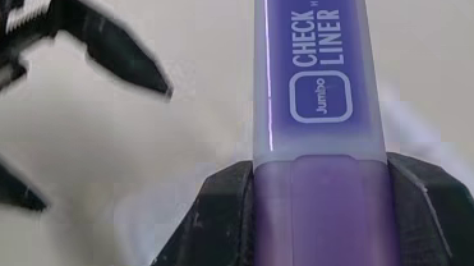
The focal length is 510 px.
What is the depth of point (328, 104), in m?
0.095
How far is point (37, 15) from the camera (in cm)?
25.5
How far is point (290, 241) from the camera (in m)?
0.083
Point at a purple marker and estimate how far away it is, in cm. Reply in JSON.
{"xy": [317, 136], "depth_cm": 9.2}
